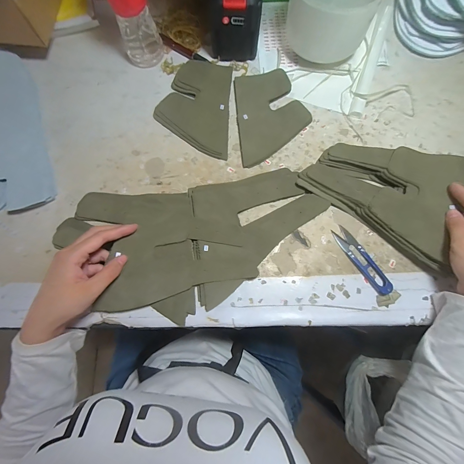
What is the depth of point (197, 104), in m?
0.394
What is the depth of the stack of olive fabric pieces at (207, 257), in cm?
34.5
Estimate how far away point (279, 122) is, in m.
0.395
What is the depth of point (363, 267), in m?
0.339
